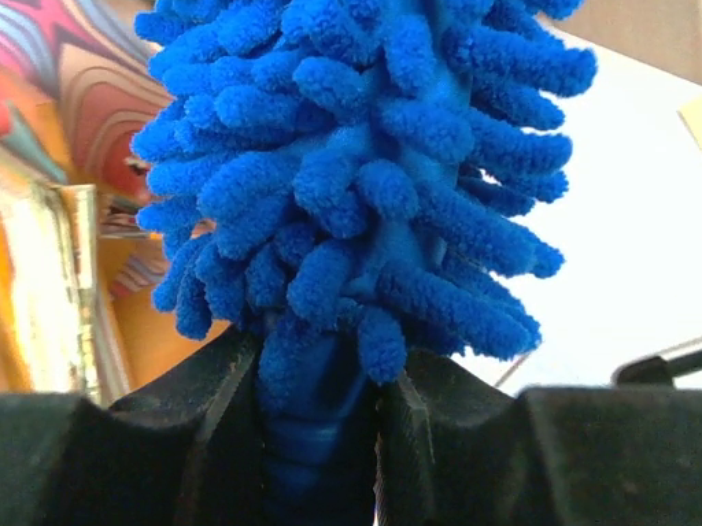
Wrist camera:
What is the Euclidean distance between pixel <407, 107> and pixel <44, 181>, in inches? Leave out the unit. 12.1
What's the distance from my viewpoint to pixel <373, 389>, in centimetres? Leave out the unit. 10.5
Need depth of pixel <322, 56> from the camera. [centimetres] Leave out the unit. 8.9
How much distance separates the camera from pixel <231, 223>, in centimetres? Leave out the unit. 9.6
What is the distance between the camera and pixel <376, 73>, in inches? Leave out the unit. 3.6
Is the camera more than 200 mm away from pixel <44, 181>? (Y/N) Y
